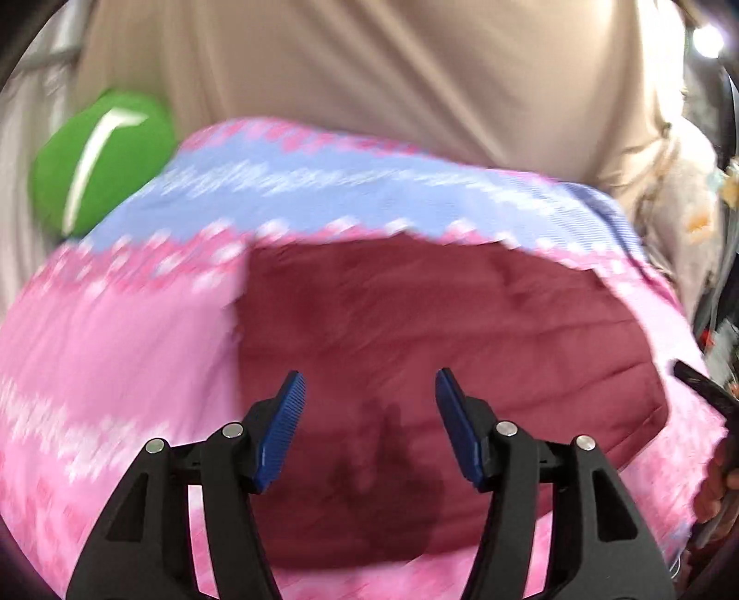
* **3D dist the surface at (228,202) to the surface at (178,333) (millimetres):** 256
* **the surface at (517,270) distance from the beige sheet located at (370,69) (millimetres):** 449
